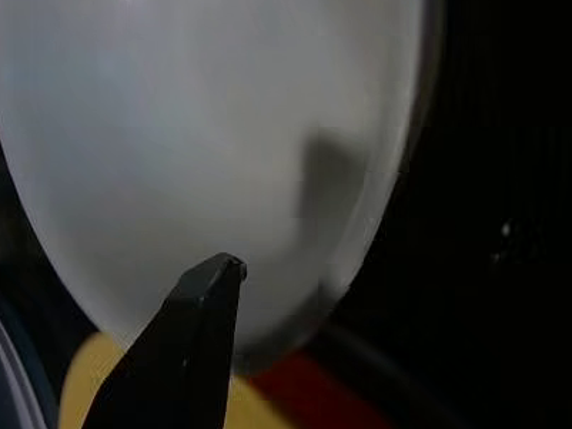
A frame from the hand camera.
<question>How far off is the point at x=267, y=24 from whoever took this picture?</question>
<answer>149 millimetres</answer>
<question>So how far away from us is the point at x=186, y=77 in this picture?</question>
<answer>171 millimetres</answer>
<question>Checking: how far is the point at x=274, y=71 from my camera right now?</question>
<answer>150 millimetres</answer>
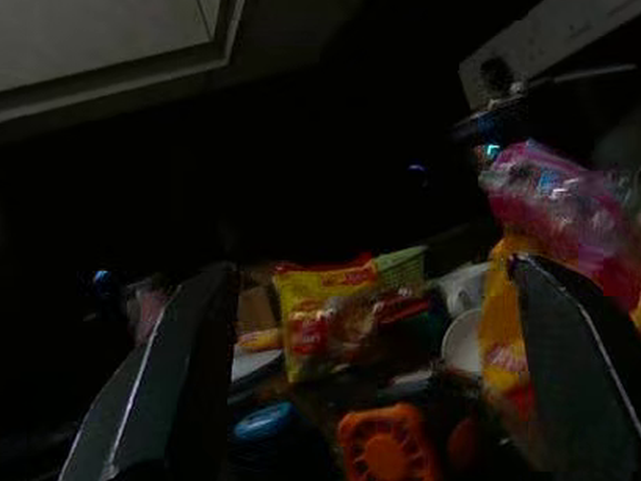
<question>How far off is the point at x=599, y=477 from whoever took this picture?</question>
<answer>78 millimetres</answer>
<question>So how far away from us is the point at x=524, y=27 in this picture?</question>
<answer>883 millimetres</answer>
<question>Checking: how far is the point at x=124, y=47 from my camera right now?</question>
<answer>970 millimetres</answer>
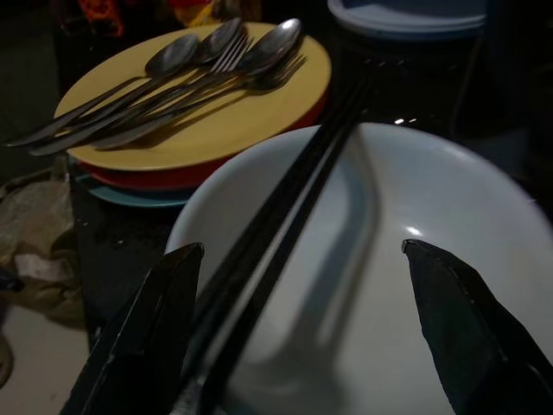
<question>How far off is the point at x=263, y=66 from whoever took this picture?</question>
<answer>279 millimetres</answer>
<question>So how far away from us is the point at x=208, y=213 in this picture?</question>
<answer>165 millimetres</answer>
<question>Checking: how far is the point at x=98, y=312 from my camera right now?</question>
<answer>191 millimetres</answer>
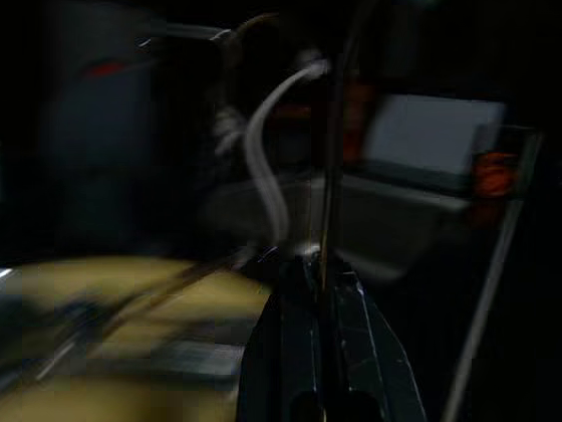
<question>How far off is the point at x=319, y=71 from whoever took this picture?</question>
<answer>624 millimetres</answer>
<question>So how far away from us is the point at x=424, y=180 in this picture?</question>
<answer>817 millimetres</answer>
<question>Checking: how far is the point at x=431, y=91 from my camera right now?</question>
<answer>852 millimetres</answer>
